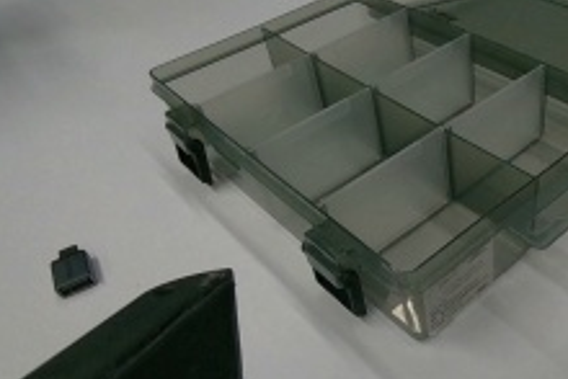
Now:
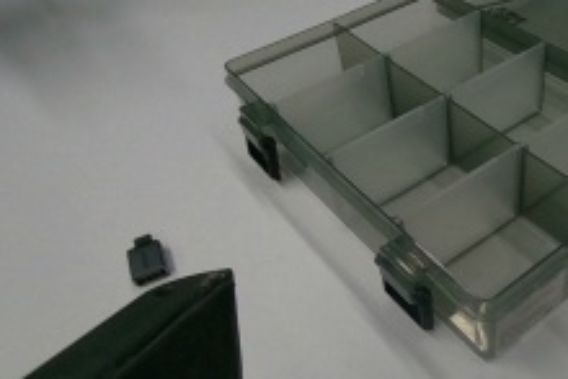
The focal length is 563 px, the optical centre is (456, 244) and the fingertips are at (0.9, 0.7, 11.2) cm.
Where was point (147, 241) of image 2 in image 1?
[72, 251]
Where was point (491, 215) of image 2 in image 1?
[422, 200]
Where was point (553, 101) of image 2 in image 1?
[484, 93]
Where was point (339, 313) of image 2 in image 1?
[272, 308]
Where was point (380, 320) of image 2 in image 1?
[314, 313]
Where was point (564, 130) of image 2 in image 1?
[488, 112]
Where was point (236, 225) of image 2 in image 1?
[166, 231]
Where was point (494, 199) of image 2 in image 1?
[423, 184]
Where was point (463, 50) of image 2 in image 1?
[391, 47]
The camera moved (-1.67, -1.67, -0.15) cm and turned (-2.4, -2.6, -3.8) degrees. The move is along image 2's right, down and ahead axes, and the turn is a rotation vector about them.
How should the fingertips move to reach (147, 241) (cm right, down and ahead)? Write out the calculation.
In image 1: (72, 251)
Lens distortion: small
Without the rotation = (72, 251) rotated by (2.4, 2.6, 3.8) degrees = (109, 204)
Disparity in x = 109 - 147 = -38 px
Pixels from centre = 109 - 456 = -347 px
Depth = (focal length * move right - pixels from centre * move ahead) / disparity = (563 * (-1.67) - (-347) * (-0.15)) / (-38) = (-940.21 - 52.05) / (-38) = -992.26 / (-38) = 26.1 cm
Right of the camera = (x - centre x) * depth / focal length = (147 - 456) * 26.1 / 563 = -14.3 cm
Down from the camera = (y - centre y) * depth / focal length = (241 - 244) * 26.1 / 563 = -0.1 cm
From the fingertips = (right, down, depth) - fingertips = (-14.3, -0.1, 26.1) - (0.9, 0.7, 11.2) = (-15.2, -0.8, 14.9) cm
Between the fingers? no
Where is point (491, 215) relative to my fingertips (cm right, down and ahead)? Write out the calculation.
In image 1: (422, 200)
Lens distortion: small
Without the rotation = (422, 200) rotated by (2.4, 2.6, 3.8) degrees = (451, 175)
Disparity in x = 451 - 491 = -40 px
Pixels from centre = 451 - 456 = -5 px
Depth = (focal length * move right - pixels from centre * move ahead) / disparity = (563 * (-1.67) - (-5) * (-0.15)) / (-40) = (-940.21 - 0.75) / (-40) = -940.96 / (-40) = 23.5 cm
Right of the camera = (x - centre x) * depth / focal length = (491 - 456) * 23.5 / 563 = 1.5 cm
Down from the camera = (y - centre y) * depth / focal length = (215 - 244) * 23.5 / 563 = -1.2 cm
From the fingertips = (right, down, depth) - fingertips = (1.5, -1.2, 23.5) - (0.9, 0.7, 11.2) = (0.6, -1.9, 12.3) cm
Between the fingers? no
